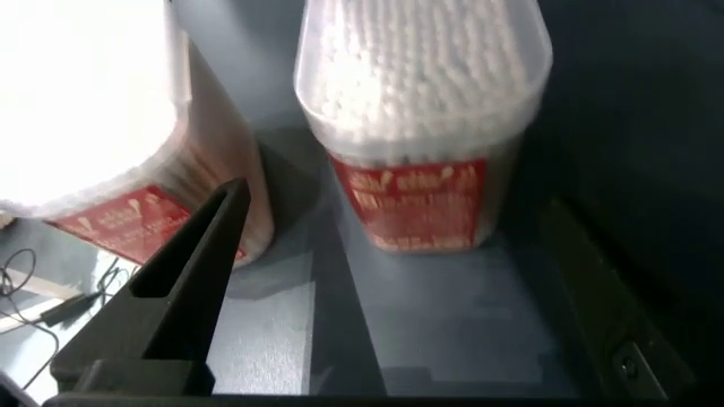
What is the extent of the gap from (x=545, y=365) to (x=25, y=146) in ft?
0.606

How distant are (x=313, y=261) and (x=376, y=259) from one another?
2.9 centimetres

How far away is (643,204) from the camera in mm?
148

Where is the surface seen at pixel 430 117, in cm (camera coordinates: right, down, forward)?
(1.8, -2.1, 9.0)

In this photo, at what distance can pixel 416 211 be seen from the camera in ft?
0.419

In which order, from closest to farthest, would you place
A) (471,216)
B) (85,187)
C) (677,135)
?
(85,187) → (471,216) → (677,135)

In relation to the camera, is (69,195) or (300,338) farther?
(300,338)

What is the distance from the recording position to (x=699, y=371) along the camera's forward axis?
0.218ft

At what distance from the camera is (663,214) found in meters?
0.145

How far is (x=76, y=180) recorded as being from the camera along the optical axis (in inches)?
4.22

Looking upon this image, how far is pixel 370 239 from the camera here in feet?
0.549

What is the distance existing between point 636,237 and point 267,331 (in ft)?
0.508

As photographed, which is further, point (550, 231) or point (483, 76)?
point (550, 231)

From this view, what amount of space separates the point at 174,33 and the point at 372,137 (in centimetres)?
9.2

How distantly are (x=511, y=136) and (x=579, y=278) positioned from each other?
4.2 centimetres

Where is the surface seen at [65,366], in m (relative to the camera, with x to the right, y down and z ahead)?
(-0.052, 0.029, 0.066)

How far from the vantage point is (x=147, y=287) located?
0.085m

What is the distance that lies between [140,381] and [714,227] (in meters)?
0.188

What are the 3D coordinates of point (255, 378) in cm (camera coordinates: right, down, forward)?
(-4.2, 7.1, 15.4)

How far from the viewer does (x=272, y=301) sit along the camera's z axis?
167 mm

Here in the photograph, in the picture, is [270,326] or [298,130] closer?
[270,326]

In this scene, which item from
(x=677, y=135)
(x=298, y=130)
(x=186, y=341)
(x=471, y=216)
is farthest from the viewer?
(x=298, y=130)

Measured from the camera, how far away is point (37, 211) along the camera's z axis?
111 millimetres
